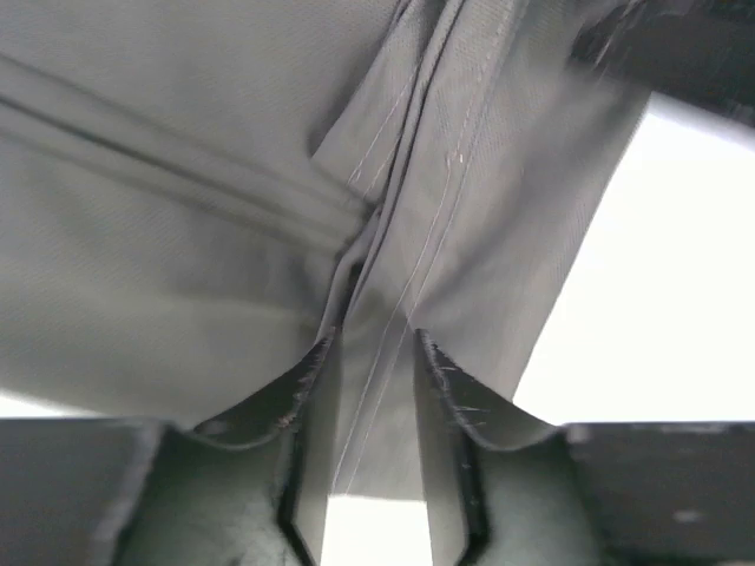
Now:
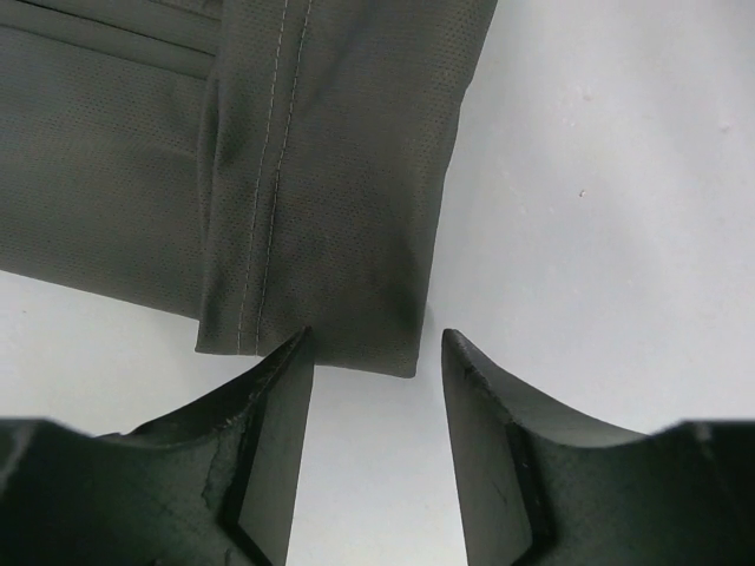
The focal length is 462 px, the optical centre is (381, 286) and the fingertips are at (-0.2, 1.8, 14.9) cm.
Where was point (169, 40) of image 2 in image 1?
[310, 223]
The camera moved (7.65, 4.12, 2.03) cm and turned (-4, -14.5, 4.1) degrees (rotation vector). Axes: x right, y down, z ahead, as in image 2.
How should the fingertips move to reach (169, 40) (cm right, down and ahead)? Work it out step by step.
In image 1: (310, 223)
Lens distortion: small
Corrected for the turn = (310, 223) rotated by (4, 14.5, -4.1) degrees = (422, 191)
Disparity in x = 422 − 169 = 253 px
Pixels from centre = 422 − 381 = 41 px
Depth = (focal length × move right − pixels from centre × move ahead) / disparity = (462 × 7.65 − 41 × 2.03) / 253 = (3534.3 − 83.23) / 253 = 3451.07 / 253 = 13.6 cm
Right of the camera = (x − centre x) × depth / focal length = (169 − 381) × 13.6 / 462 = -6.2 cm
Down from the camera = (y − centre y) × depth / focal length = (40 − 286) × 13.6 / 462 = -7.2 cm
From the fingertips = (right, down, depth) − fingertips = (-6.2, -7.2, 13.6) − (-0.2, 1.8, 14.9) = (-6.0, -9.0, -1.3) cm
Would closing now pinch that exact spot? no
